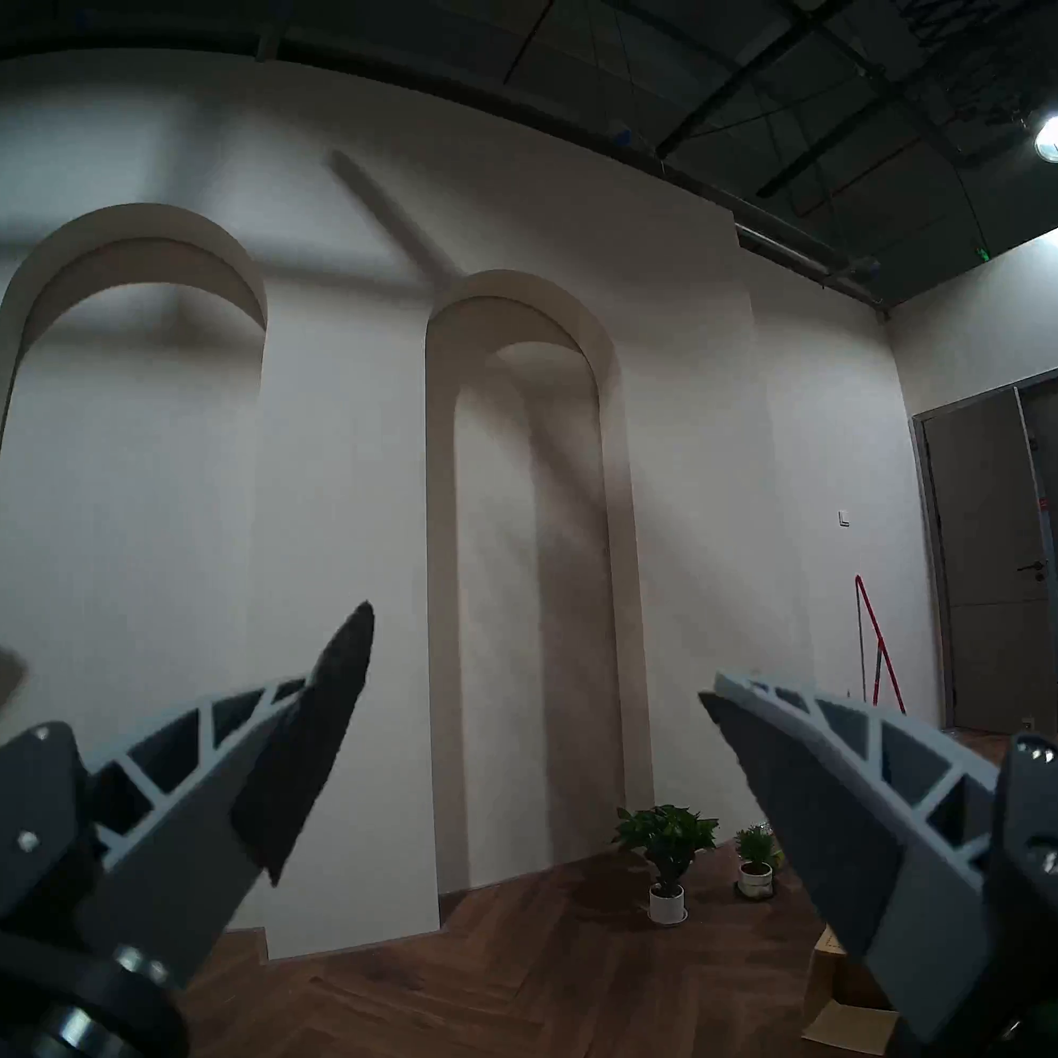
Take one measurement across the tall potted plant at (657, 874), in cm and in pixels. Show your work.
True span ≈ 34.2 cm
Edges: (651, 919), (669, 804)
Span in pixels = √((669 − 651)² + (919 − 804)²) = 116 px
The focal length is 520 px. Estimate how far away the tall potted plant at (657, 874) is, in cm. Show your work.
Depth = focal length × true span ÷ span in pixels = 520 × 34.2 ÷ 116 = 153.3 cm
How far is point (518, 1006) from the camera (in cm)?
105.2
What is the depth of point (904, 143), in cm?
391.6
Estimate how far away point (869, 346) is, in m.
3.434
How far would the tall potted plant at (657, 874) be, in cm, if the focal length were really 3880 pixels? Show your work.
Depth = focal length × true span ÷ span in pixels = 3880 × 34.2 ÷ 116 = 1143.9 cm
